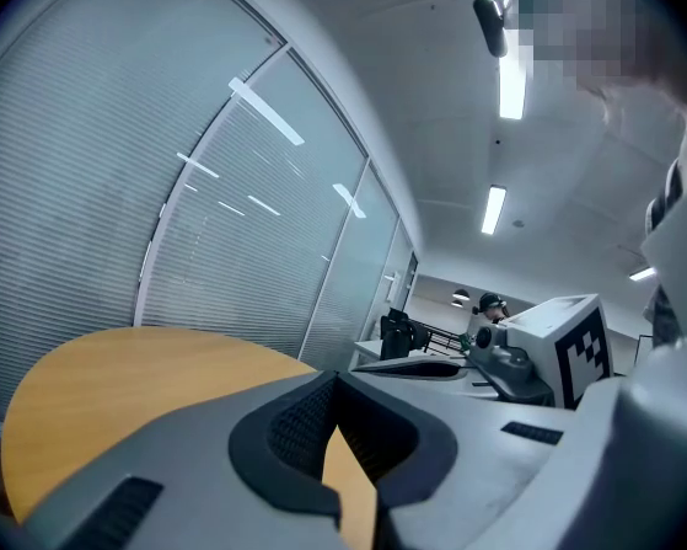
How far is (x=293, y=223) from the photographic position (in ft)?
3.527

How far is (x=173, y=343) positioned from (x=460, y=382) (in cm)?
84.7

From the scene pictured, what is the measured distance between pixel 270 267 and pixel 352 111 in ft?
4.474

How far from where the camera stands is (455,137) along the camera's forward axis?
1.966 meters

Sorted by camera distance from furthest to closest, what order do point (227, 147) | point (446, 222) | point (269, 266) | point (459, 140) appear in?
1. point (446, 222)
2. point (459, 140)
3. point (269, 266)
4. point (227, 147)

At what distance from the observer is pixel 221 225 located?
748 mm

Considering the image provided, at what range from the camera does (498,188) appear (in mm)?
1710

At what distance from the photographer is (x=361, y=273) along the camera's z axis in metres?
1.913

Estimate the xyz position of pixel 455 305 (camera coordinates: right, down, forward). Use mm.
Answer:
(2886, 773, 4348)

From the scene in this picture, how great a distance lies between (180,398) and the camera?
31.4 centimetres

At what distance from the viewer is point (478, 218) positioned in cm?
319.1

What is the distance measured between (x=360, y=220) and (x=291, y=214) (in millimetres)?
773

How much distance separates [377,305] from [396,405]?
251.2 cm

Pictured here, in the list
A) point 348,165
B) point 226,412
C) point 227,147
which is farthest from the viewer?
point 348,165

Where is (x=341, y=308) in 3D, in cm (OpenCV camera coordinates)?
(-2.3, 31.5, 173.2)

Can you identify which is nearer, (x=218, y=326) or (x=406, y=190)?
(x=218, y=326)

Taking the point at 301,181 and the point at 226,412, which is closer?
the point at 226,412

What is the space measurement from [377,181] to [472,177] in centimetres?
194.0

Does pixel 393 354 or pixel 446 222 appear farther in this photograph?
pixel 446 222

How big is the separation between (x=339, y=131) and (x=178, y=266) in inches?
52.41

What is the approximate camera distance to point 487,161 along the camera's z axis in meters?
2.052

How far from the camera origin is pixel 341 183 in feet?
4.373

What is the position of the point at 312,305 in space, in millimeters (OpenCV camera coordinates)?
(-237, 237, 1401)
